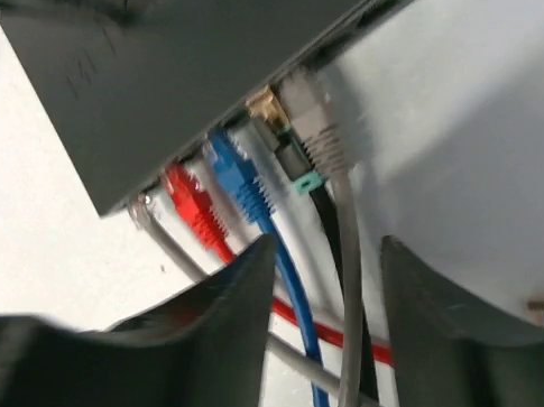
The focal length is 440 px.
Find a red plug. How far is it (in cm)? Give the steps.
Pixel: (193, 201)
Edge pixels: (187, 223), (212, 205)
Size in pixels = √((212 - 187)² + (223 - 205)²) = 31 px
True size ≈ 1.3 cm
Depth = focal length · true size / size in pixels = 440 · 1.3 / 31 = 18.5 cm
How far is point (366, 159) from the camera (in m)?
0.152
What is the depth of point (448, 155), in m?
0.138
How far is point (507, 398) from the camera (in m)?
0.048
